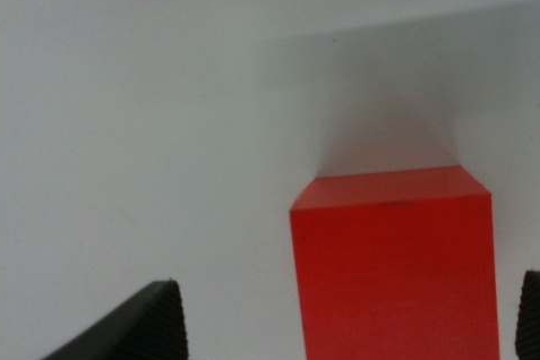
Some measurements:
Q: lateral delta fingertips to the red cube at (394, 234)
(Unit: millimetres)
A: 9 right
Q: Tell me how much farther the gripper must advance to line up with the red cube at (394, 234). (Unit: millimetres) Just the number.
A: 14
